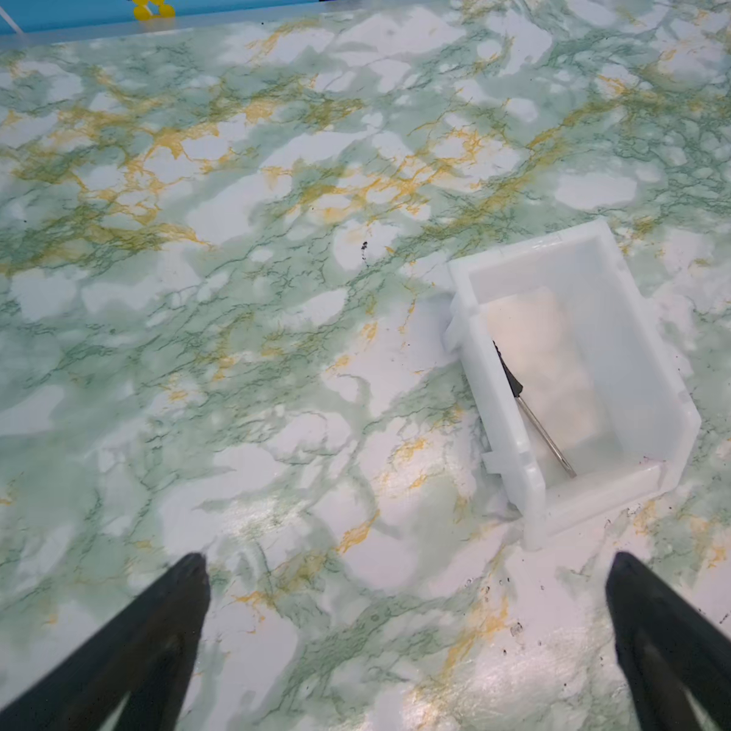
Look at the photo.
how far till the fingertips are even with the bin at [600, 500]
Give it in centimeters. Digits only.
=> 13.6
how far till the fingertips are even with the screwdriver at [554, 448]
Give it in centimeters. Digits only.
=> 18.6
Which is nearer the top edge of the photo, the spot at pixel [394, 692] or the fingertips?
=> the fingertips
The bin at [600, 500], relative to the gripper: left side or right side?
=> right
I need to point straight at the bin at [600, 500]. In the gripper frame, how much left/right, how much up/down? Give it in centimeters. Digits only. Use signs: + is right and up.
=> (13.4, -12.2)
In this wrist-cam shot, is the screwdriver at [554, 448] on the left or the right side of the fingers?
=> right
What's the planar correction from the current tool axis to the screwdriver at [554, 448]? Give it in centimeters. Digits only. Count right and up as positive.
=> (12.0, -12.3)
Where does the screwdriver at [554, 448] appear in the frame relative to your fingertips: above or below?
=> above
